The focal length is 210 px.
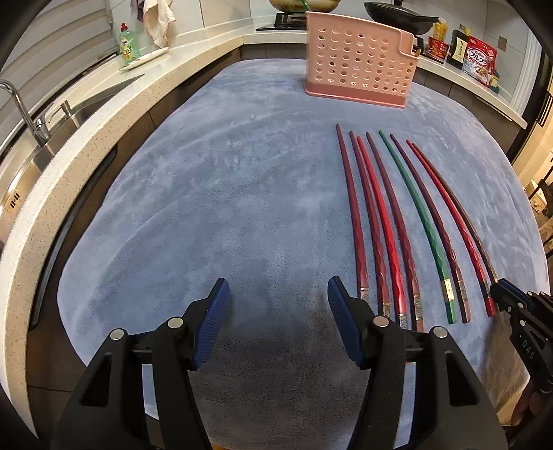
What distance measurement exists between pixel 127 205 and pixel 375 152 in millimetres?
285

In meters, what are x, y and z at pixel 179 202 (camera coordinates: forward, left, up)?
(0.188, 0.092, 0.021)

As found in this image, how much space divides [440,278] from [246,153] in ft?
0.747

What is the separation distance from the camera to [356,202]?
181 millimetres

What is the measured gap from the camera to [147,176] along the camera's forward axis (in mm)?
211

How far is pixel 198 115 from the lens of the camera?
0.903ft

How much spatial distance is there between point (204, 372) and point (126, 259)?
4.71 inches

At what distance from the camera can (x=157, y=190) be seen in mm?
198

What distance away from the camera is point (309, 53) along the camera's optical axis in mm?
243

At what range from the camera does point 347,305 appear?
0.088 meters

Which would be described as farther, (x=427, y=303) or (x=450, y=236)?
(x=450, y=236)

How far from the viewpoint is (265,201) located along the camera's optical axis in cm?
18.5

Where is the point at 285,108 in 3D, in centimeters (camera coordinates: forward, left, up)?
(27.2, -1.3, 16.6)

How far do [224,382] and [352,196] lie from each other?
0.183m

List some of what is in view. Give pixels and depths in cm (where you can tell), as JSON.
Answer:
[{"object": "sink", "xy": [20, 172]}, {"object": "blue mat", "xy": [225, 193], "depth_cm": 19.1}]

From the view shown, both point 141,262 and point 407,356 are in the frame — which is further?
point 141,262

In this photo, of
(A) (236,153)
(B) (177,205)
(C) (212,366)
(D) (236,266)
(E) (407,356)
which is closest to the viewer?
(E) (407,356)

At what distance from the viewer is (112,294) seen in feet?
0.461
